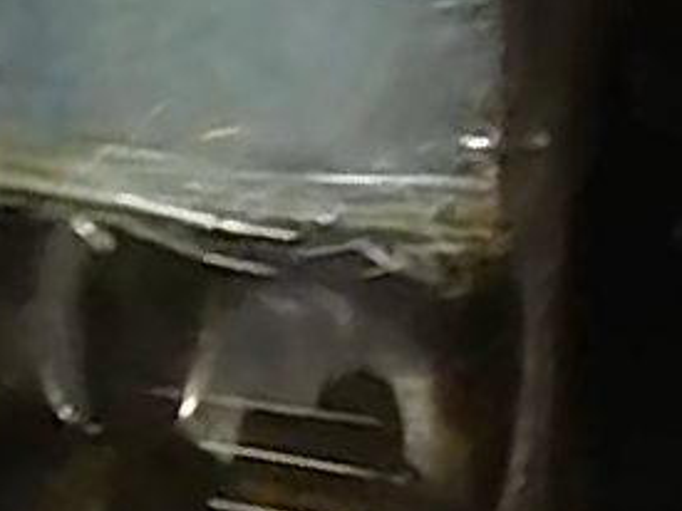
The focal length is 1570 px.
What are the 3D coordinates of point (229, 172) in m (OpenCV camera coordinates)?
(-0.051, -0.038, 0.725)

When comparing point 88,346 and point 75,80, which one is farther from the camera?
point 88,346

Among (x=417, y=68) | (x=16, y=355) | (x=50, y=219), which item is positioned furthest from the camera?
(x=16, y=355)

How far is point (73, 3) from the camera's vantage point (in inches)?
27.18

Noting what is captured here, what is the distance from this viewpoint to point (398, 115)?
68.9 cm

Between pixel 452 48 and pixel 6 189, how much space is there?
0.746 feet

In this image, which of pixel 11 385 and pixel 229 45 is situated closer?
pixel 229 45

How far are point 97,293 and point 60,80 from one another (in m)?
0.119

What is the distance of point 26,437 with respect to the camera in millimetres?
984

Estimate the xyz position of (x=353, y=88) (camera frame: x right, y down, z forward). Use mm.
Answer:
(6, -72, 684)

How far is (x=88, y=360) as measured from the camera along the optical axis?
0.832 metres

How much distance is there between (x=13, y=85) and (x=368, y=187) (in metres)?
0.165

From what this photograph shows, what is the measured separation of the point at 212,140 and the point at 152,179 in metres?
0.038

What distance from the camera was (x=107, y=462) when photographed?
100.0 centimetres

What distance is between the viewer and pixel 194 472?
1.080m

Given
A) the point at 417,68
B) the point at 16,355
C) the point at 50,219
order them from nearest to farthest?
the point at 417,68, the point at 50,219, the point at 16,355

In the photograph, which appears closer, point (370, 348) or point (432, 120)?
point (432, 120)

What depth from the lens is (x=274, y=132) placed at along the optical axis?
2.333 feet

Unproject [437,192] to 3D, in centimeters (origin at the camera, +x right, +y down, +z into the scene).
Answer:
(4.3, -2.8, 70.6)

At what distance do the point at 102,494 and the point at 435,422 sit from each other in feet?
0.896

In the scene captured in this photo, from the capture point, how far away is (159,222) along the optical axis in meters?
0.745

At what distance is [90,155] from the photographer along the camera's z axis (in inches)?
28.90

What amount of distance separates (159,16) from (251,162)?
80 millimetres
